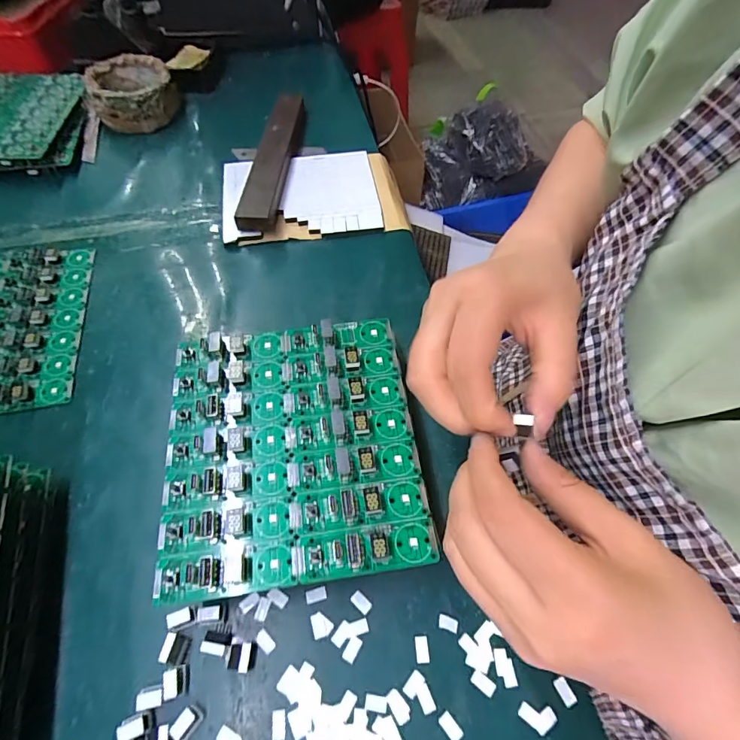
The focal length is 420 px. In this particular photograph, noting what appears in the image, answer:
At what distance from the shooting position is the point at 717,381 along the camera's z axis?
0.501ft

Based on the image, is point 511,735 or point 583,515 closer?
point 583,515

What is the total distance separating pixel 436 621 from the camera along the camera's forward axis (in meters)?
0.231

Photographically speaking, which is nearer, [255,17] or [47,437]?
[47,437]

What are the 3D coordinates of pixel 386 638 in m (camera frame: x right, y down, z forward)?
(0.009, 0.144, 0.228)

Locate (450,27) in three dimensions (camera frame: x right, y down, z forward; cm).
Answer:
(39.6, -169.3, 209.9)

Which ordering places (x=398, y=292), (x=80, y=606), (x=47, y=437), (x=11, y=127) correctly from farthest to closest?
(x=11, y=127) > (x=398, y=292) > (x=47, y=437) > (x=80, y=606)

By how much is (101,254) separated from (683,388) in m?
0.417

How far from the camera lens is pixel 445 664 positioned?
221 millimetres

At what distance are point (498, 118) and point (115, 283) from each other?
1.044m

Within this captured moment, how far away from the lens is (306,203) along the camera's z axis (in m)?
0.389

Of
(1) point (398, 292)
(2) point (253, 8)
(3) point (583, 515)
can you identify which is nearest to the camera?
(3) point (583, 515)

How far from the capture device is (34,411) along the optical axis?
29.2 cm

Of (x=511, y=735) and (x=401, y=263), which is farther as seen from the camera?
(x=401, y=263)

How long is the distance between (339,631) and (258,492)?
0.285 ft

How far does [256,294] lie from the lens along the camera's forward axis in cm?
35.0

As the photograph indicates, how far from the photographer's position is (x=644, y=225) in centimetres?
20.7

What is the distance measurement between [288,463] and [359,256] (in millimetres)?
204

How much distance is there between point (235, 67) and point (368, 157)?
0.779 feet

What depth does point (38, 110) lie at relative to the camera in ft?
1.382

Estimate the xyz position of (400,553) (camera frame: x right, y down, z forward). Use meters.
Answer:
(0.015, 0.092, 0.212)

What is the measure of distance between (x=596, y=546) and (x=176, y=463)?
205mm

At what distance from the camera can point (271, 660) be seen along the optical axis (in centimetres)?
22.3
